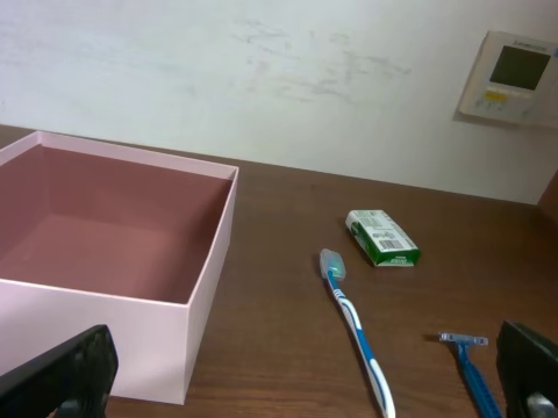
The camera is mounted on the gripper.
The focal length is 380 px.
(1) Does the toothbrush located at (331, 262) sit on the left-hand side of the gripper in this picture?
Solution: No.
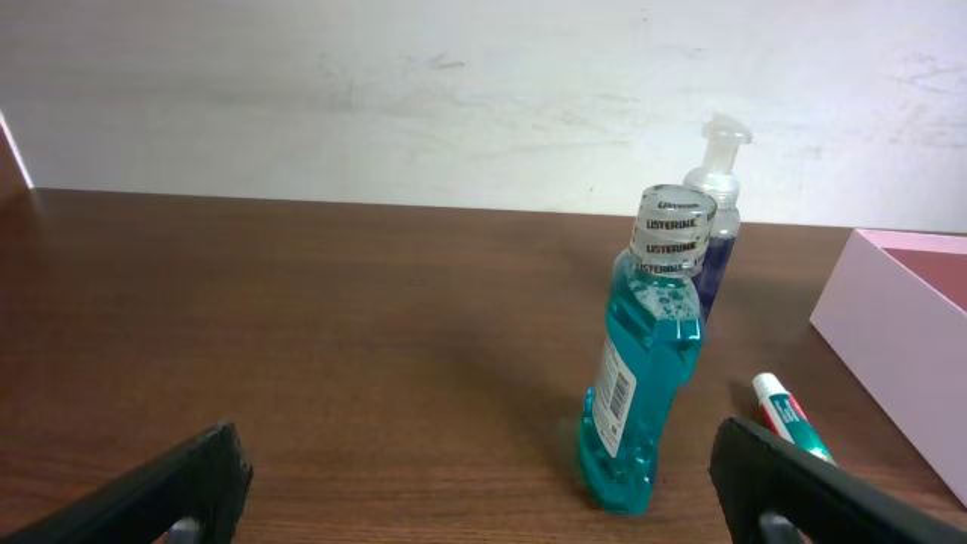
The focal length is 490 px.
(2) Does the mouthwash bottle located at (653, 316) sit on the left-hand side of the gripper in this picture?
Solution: No.
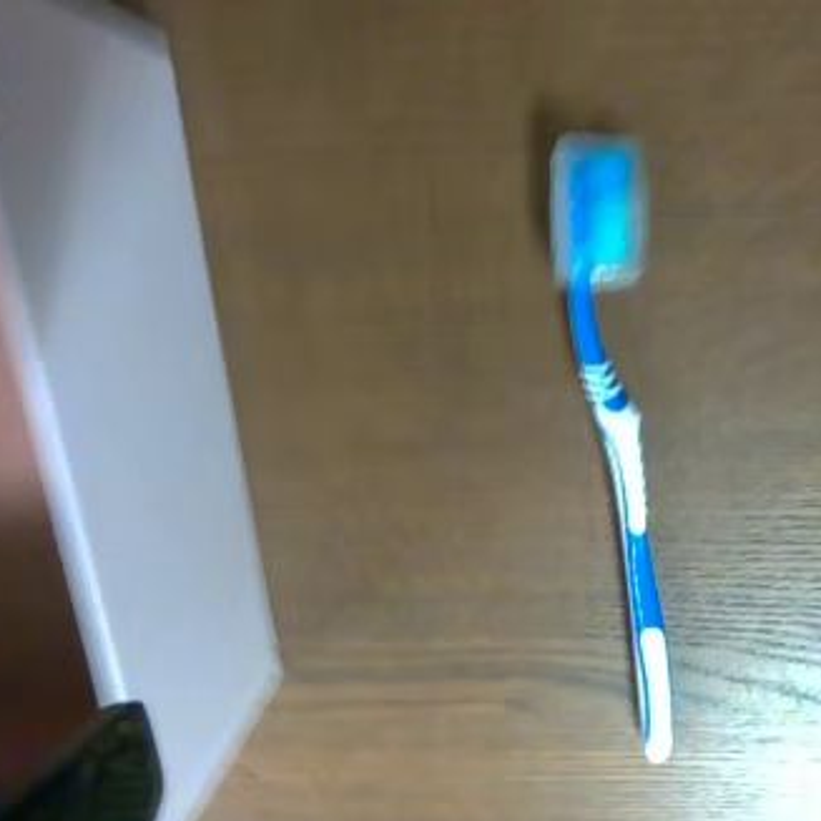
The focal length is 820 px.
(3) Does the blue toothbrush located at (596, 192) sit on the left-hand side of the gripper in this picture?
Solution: No.
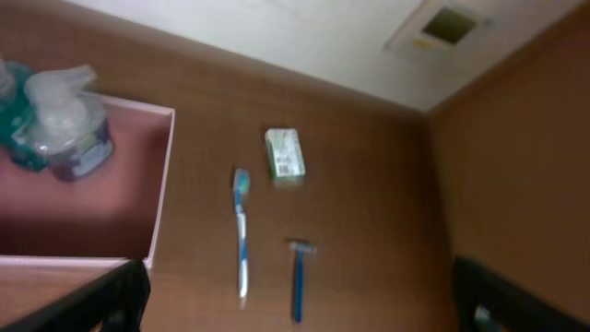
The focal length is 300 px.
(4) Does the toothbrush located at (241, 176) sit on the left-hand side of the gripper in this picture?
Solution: Yes.
